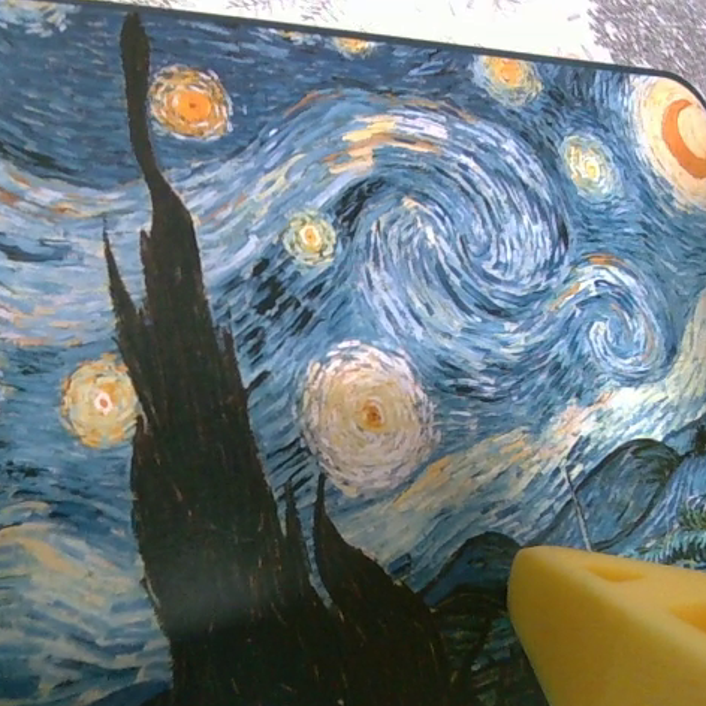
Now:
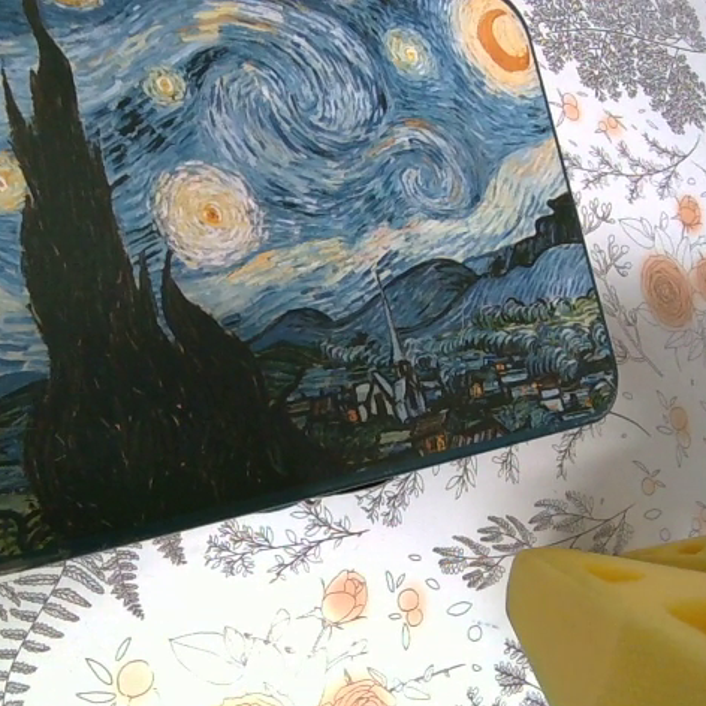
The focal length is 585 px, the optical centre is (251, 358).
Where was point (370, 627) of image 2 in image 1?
out of view
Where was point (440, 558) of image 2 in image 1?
hidden
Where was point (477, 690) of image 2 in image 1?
out of view
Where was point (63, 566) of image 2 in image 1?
out of view
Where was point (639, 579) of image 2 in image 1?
on the gripper
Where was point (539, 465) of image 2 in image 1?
hidden
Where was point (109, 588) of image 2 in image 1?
out of view
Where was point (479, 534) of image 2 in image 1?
hidden
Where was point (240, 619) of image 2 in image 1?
out of view
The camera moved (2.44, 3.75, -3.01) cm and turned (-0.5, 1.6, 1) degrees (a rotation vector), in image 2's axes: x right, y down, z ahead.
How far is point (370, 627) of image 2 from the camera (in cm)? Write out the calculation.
Same point in image 1: out of view, so can't triangulate
Depth by eye ≈ 19.9 cm
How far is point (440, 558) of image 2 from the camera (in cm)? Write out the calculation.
Same point in image 1: hidden, so can't triangulate
Depth by eye ≈ 21.4 cm
